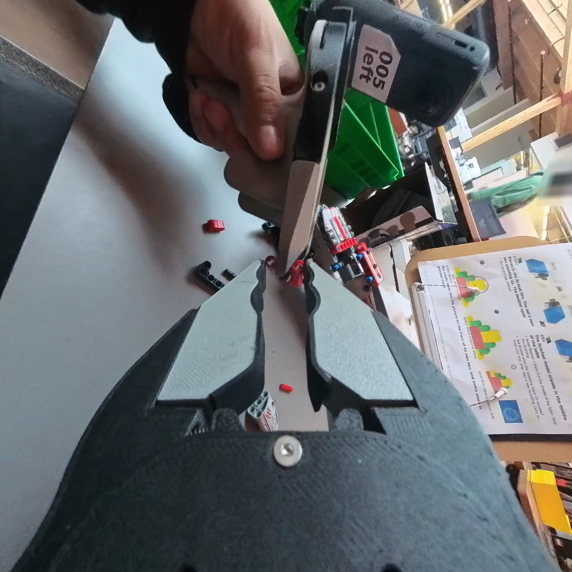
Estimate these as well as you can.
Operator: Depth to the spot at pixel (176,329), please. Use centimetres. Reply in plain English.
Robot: The range from the camera to the spot at pixel (176,329) is 9 cm.
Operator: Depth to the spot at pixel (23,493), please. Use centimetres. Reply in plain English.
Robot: The range from the camera to the spot at pixel (23,493) is 11 cm.
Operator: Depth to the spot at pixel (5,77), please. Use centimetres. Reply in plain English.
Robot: The range from the camera to the spot at pixel (5,77) is 17 cm.
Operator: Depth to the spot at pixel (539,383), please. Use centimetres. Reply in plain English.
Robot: The range from the camera to the spot at pixel (539,383) is 36 cm.
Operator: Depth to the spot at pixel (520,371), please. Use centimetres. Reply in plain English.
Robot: The range from the camera to the spot at pixel (520,371) is 37 cm.
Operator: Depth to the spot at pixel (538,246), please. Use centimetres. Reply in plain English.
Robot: The range from the camera to the spot at pixel (538,246) is 41 cm.
